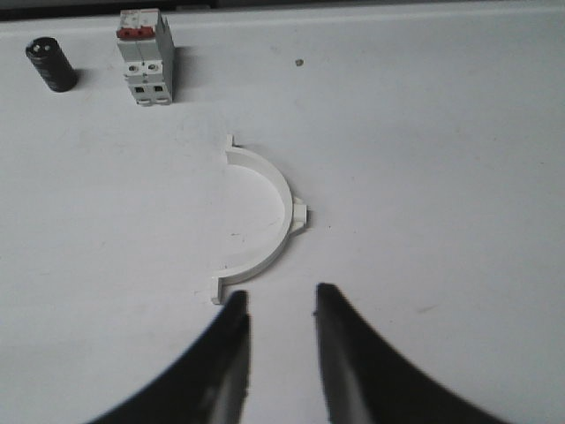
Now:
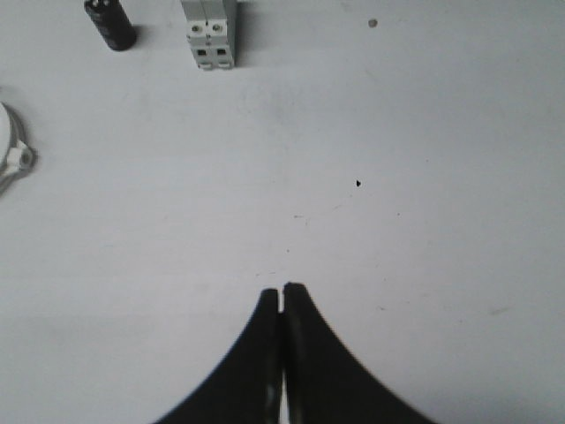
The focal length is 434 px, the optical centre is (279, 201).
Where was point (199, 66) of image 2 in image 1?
[138, 103]
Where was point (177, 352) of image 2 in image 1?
[114, 375]
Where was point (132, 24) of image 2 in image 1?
[74, 68]
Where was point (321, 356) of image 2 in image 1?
on the gripper
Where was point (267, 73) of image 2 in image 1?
[203, 107]
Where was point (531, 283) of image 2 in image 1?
[451, 281]
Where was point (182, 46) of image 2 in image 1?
[121, 85]
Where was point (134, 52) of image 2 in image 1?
[75, 92]
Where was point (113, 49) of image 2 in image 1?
[54, 90]
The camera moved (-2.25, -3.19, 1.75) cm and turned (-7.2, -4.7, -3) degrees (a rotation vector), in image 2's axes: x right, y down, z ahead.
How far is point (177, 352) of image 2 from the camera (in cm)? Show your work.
In image 1: (114, 375)
Lens distortion: small
Corrected for the turn = (114, 375) rotated by (7.2, 4.7, 3) degrees = (152, 303)
Shift in y = 303 - 352 = -49 px
Pixels from centre = 303 - 201 = 102 px
Depth = (focal length × move down - pixels from centre × move ahead) / shift = (434 × (-3.19) - 102 × 1.75) / (-49) = (-1384.46 - 178.5) / (-49) = -1562.96 / (-49) = 31.9 cm
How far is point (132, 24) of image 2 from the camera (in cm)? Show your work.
In image 1: (74, 68)
Lens distortion: small
Corrected for the turn = (74, 68) rotated by (7.2, 4.7, 3) degrees = (116, 1)
Shift in y = 1 - 24 = -23 px
Pixels from centre = 1 - 201 = -200 px
Depth = (focal length × move down - pixels from centre × move ahead) / shift = (434 × (-3.19) - (-200) × 1.75) / (-23) = (-1384.46 - (-350)) / (-23) = -1034.46 / (-23) = 45.0 cm
